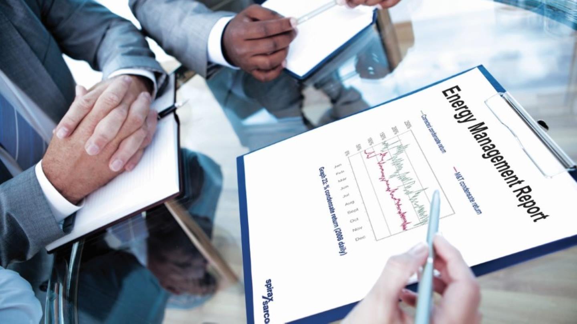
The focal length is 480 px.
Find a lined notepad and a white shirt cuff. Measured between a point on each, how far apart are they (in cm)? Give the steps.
Lined notepad: pixel (136, 181), depth: about 63.6 cm
White shirt cuff: pixel (55, 197), depth: about 61.9 cm
Difference across the image: about 10.1 cm
Depth difference = 63.6 - 61.9 = 1.7 cm
Straight-line distance = sqrt(difference across the image^2 + depth difference^2) = sqrt(10.1^2 + 1.7^2) = 10.2 cm
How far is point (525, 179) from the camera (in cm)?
44.3
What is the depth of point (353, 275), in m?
0.451
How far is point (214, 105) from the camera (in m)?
0.830
